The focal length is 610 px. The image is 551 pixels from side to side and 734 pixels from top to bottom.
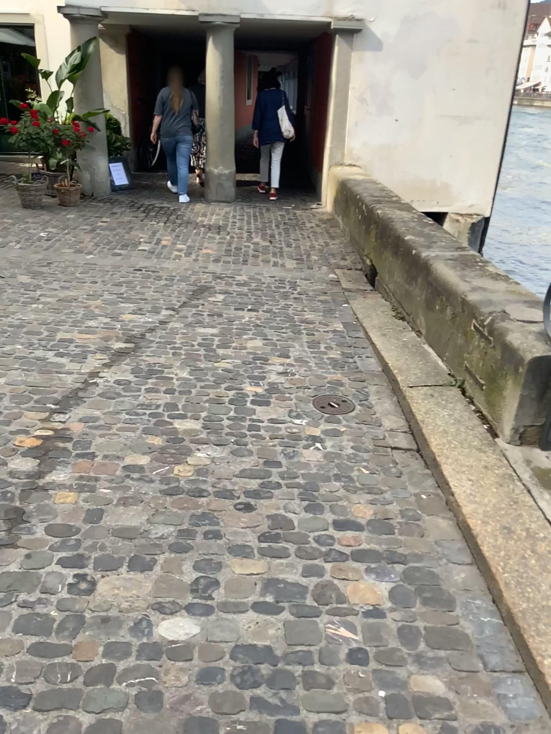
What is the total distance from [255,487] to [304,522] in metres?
0.28

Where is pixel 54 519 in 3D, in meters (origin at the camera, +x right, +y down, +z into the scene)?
(-0.81, 0.59, 2.23)

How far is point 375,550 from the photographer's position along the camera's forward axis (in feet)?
7.25

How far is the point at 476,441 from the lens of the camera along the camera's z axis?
2.80 meters

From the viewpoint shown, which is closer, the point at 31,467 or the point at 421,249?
the point at 31,467

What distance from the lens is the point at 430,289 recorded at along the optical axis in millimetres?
3723

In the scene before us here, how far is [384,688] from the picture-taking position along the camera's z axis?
1.67 meters

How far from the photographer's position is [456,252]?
4.18 meters

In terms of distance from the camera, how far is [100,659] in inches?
66.9

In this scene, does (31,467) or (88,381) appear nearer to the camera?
(31,467)

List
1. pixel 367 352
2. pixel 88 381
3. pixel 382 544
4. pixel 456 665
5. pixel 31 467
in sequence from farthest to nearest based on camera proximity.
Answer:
pixel 367 352
pixel 88 381
pixel 31 467
pixel 382 544
pixel 456 665

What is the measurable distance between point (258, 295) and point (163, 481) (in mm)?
2643

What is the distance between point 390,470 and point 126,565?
1.23 meters

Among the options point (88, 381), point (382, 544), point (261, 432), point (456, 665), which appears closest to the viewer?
point (456, 665)

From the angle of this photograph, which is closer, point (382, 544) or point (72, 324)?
point (382, 544)

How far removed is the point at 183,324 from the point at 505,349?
7.22 ft

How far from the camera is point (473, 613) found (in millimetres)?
1962

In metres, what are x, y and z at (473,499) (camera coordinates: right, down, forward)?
(0.80, 0.56, 2.43)

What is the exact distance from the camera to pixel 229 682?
1655mm

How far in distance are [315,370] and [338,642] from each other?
201cm

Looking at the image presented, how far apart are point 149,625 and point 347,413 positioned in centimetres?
164

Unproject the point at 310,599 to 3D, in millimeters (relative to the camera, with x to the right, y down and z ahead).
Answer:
(115, 775, 1959)

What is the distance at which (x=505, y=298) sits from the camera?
3.34 meters
